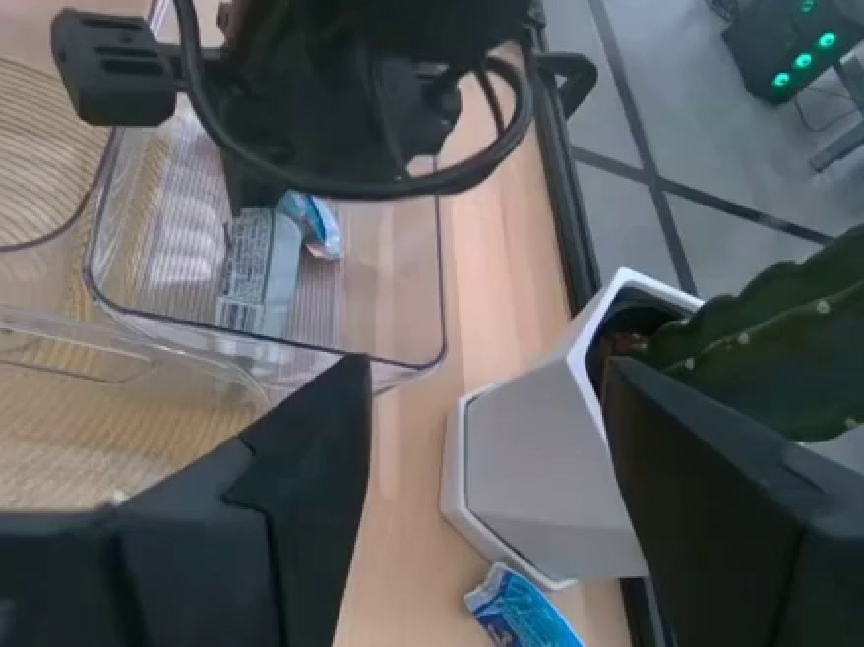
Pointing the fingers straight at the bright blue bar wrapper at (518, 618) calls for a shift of 3.7 centimeters to the right and 21.5 centimeters down.
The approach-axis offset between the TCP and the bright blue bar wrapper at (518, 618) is 14.9 centimeters.
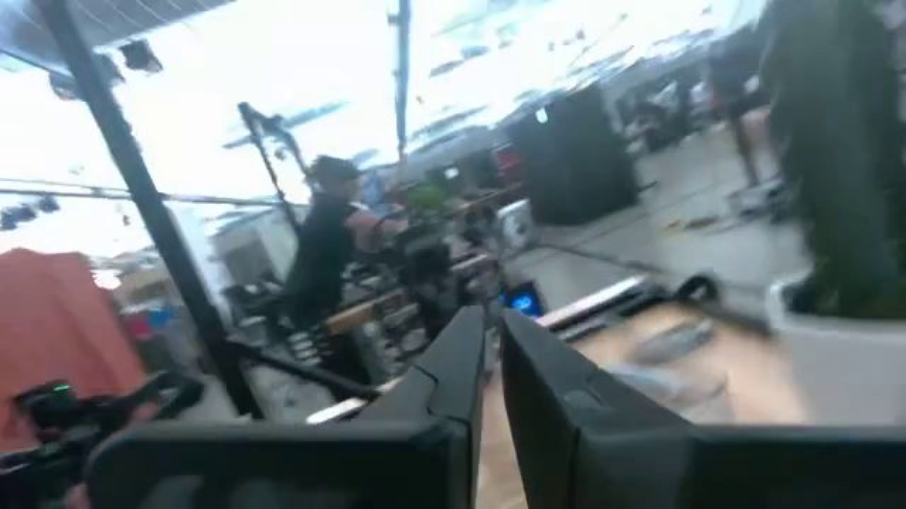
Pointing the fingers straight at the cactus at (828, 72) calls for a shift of 20.6 centimeters to the right and 6.1 centimeters up.
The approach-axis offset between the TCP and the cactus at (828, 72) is 18.4 centimeters.
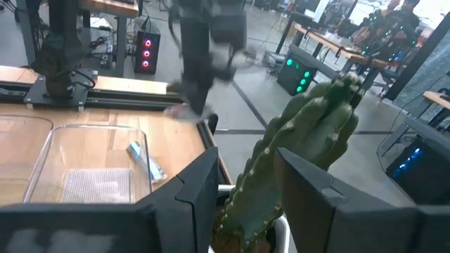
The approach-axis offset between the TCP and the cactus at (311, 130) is 5.8 centimeters.
